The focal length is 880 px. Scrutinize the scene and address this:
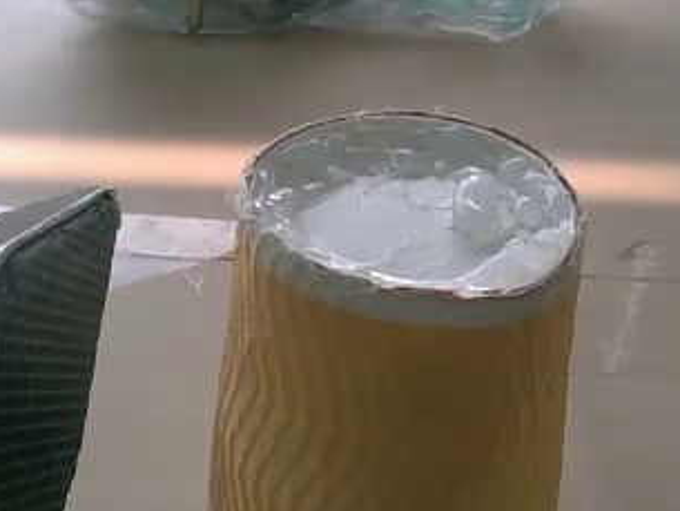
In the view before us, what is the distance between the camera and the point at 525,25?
40.8 centimetres

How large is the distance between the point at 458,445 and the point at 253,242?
0.135 ft

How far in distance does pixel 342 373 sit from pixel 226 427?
3.4cm

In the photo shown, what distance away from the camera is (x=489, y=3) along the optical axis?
393 mm

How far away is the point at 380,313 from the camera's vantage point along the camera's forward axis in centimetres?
11.8

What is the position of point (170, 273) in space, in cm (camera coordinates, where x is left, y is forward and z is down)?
(4.8, 25.1, 0.5)

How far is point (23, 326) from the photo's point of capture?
0.248 feet

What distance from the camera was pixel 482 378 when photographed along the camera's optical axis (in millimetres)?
123

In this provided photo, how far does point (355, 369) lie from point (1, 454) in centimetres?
5.8

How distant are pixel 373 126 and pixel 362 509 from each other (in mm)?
63

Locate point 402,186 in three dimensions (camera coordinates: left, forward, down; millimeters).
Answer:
(-10, 139, -11)

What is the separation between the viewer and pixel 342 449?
12.8 centimetres

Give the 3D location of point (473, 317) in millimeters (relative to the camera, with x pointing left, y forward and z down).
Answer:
(-18, 118, 8)

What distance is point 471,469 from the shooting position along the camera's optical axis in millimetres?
129

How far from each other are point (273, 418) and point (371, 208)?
3.5 cm

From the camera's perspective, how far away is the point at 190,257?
258 mm

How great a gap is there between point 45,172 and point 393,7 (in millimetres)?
179

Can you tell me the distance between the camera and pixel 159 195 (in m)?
0.290
